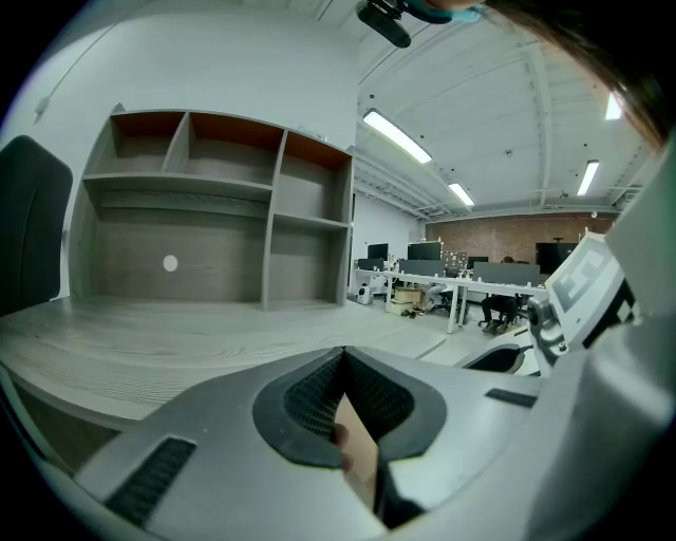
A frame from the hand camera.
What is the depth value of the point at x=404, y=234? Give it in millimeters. 4526 millimeters
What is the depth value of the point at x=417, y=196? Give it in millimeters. 3527 millimeters
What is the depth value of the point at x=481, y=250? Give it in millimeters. 3640 millimeters
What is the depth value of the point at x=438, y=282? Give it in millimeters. 2064 millimeters
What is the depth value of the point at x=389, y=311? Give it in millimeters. 2906 millimeters
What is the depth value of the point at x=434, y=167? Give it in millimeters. 2459 millimeters
